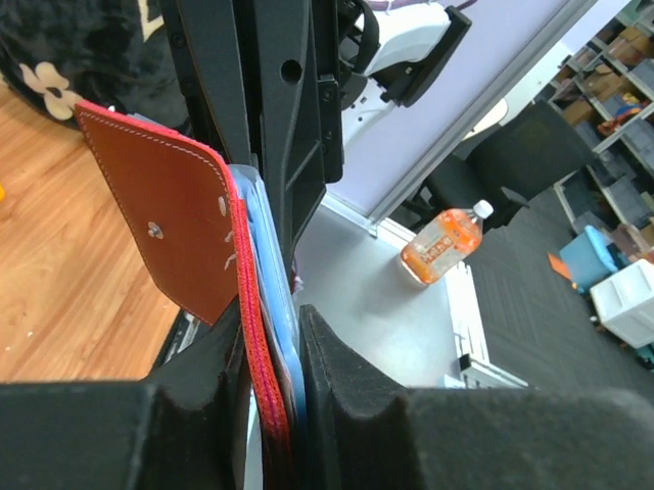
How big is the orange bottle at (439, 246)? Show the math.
Physical size: about 20.1 cm
Edges: (410, 272), (489, 204)
Size in pixels = sqrt((489 - 410)^2 + (272 - 204)^2) = 104 px
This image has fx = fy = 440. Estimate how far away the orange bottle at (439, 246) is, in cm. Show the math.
Distance = focal length * physical size / size in pixels = 440 * 20.1 / 104 = 85.0 cm
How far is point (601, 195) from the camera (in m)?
4.432
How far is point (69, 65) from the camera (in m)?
0.606
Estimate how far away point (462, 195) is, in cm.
234.5
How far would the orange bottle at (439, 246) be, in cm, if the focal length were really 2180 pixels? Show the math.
Distance = focal length * physical size / size in pixels = 2180 * 20.1 / 104 = 421.3 cm
